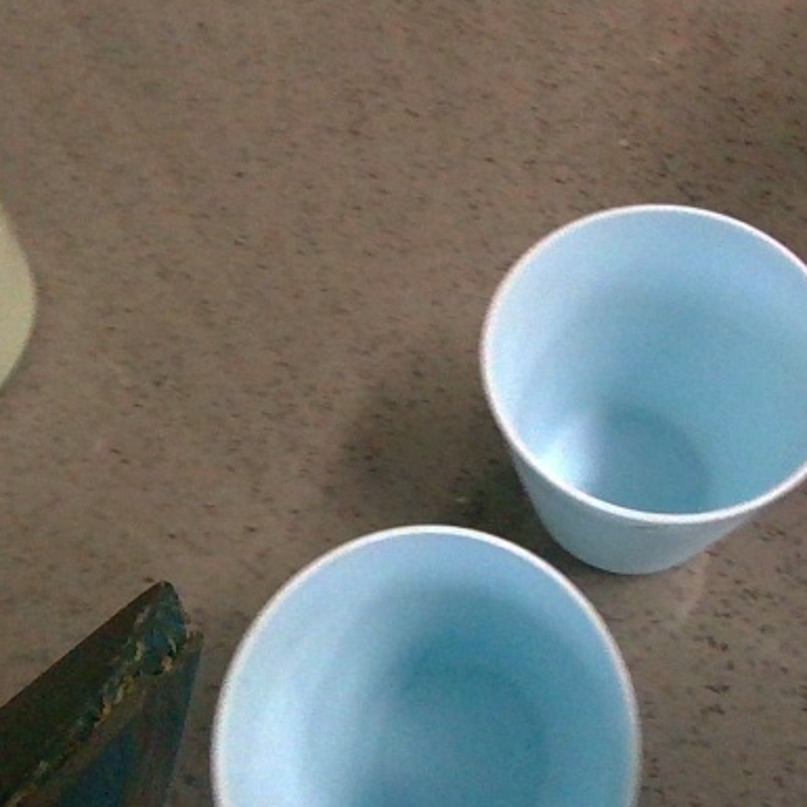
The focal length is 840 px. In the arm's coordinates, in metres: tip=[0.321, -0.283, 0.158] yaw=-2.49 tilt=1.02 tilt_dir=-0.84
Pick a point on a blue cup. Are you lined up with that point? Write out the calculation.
Blue cup: at (428, 730)
Where the gripper would land, going straight down: (533, 741)
Gap right in the picture ≈ -0.028 m
Gap up in the picture ≈ 0.004 m
Picture right, in the arm's axes = (cos(yaw), sin(yaw)) = (cos(-2.49), sin(-2.49)) = (-0.795, -0.606)
Picture up, in the arm's axes = (-sin(yaw), cos(yaw)) = (0.606, -0.795)
Move = gap right × picture right + gap up × picture up = -0.028 × (-0.795, -0.606) + 0.004 × (0.606, -0.795) = (0.025, 0.014) m
Target = tip + move = (0.321, -0.283) + (0.025, 0.014) = (0.346, -0.269) m
Length of the move = √(0.025² + 0.014²) = 0.029 m
Lined up (within 0.02 m)? 0.029 ≥ 0.02, so no
